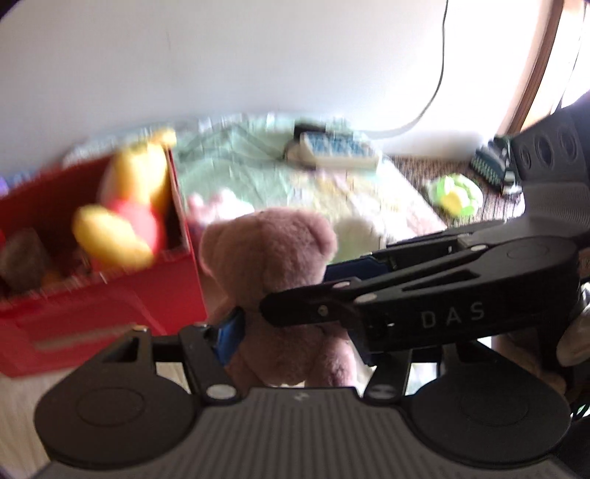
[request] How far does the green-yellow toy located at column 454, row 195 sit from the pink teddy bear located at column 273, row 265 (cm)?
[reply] 76.0 centimetres
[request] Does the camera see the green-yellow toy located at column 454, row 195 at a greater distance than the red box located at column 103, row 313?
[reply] Yes
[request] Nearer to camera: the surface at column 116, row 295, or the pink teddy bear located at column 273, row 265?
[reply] The pink teddy bear located at column 273, row 265
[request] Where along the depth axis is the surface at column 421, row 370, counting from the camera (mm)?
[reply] 277 millimetres
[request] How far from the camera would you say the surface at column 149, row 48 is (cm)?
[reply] 42.3 centimetres
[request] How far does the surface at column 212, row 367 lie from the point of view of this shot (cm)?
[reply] 7.1 centimetres
